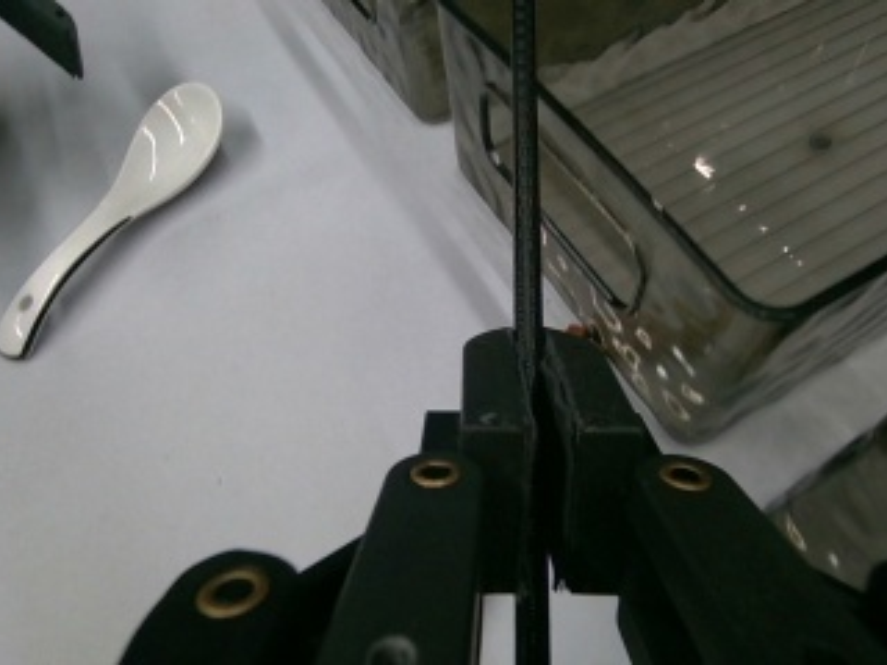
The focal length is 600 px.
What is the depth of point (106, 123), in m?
0.292
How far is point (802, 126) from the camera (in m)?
0.247
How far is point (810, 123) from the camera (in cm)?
24.7
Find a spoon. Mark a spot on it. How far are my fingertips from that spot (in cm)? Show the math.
Where the fingertips would meet: at (512, 378), depth: about 11.2 cm
Spoon: at (178, 134), depth: about 25.8 cm
Forward = object depth - fingertip depth = 25.8 - 11.2 = 14.6 cm
Right of the fingertips: about -13.2 cm
Down from the fingertips: about -9.5 cm
Total distance = sqrt(forward^2 + right^2 + down^2) = sqrt(14.6^2 + (-13.2)^2 + (-9.5)^2) = 21.9 cm
